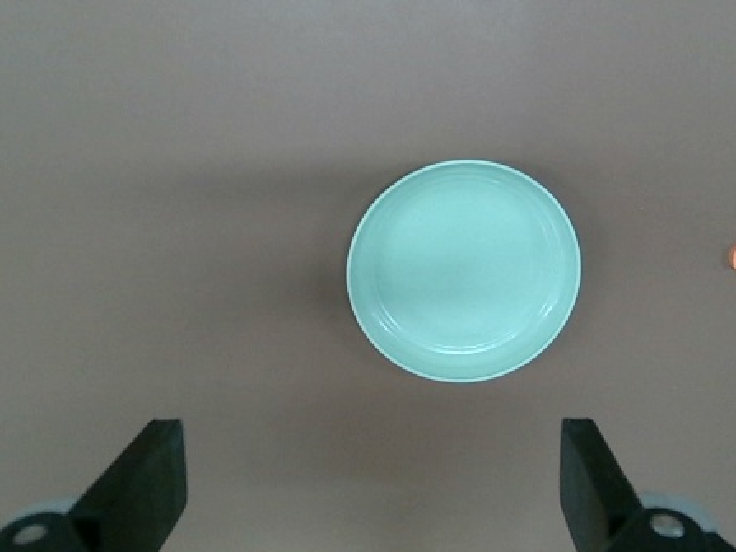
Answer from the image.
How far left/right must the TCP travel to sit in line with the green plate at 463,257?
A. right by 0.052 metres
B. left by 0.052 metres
A.
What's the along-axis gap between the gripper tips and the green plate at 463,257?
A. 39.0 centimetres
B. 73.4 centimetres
A.
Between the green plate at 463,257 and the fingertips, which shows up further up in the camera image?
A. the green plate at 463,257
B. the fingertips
A.
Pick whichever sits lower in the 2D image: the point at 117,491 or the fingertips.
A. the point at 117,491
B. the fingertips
A.
